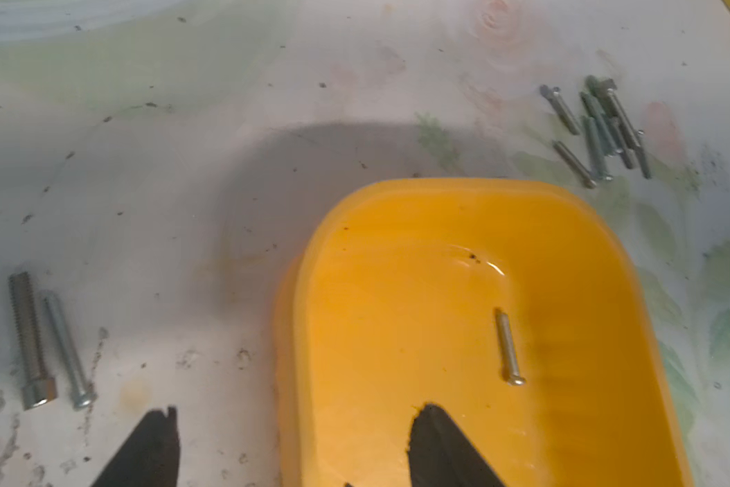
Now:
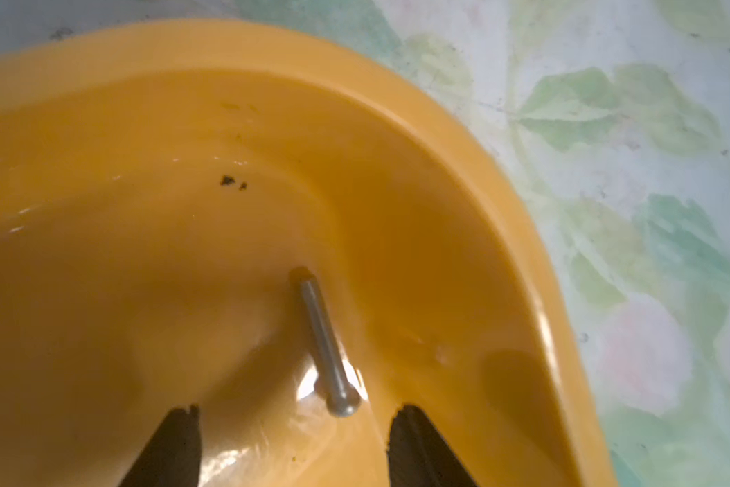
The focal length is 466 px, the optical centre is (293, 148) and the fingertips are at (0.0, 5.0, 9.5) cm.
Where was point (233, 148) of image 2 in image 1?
[479, 243]
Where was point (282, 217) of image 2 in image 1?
[492, 283]
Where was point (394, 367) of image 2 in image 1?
[537, 372]
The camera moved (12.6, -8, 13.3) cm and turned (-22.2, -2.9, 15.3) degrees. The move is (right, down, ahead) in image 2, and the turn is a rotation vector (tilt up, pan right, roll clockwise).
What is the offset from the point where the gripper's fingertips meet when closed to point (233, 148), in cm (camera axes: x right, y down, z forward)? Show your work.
In image 1: (479, 243)
Lens distortion: small
Without the rotation = (479, 243) rotated by (22.2, 2.9, -15.3) degrees = (505, 4)
Shift in x = 505 − 233 = 272 px
Pixels from centre = 505 − 293 = 212 px
Depth = (focal length × move right − pixels from centre × move ahead) / shift = (466 × 12.6 − 212 × 13.3) / 272 = (5871.6 − 2819.6) / 272 = 3052 / 272 = 11.2 cm
Right of the camera = (x − centre x) × depth / focal length = (233 − 293) × 11.2 / 466 = -1.4 cm
Down from the camera = (y − centre y) × depth / focal length = (148 − 148) × 11.2 / 466 = 0.0 cm
Offset = (right, down, depth) − fingertips = (-1.4, 0.0, 11.2) − (0.0, 5.0, 9.5) = (-1.4, -5.0, 1.7) cm
Would closing now pinch that exact spot? no
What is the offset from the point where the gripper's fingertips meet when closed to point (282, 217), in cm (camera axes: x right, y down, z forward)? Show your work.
In image 1: (492, 283)
Lens distortion: small
Without the rotation = (492, 283) rotated by (22.2, 2.9, -15.3) degrees = (522, 41)
Shift in x = 522 − 282 = 240 px
Pixels from centre = 522 − 293 = 229 px
Depth = (focal length × move right − pixels from centre × move ahead) / shift = (466 × 12.6 − 229 × 13.3) / 240 = (5871.6 − 3045.7) / 240 = 2825.9 / 240 = 11.8 cm
Right of the camera = (x − centre x) × depth / focal length = (282 − 293) × 11.8 / 466 = -0.3 cm
Down from the camera = (y − centre y) × depth / focal length = (217 − 148) × 11.8 / 466 = 1.7 cm
Offset = (right, down, depth) − fingertips = (-0.3, 1.7, 11.8) − (0.0, 5.0, 9.5) = (-0.3, -3.3, 2.3) cm
Would closing now pinch that exact spot? no
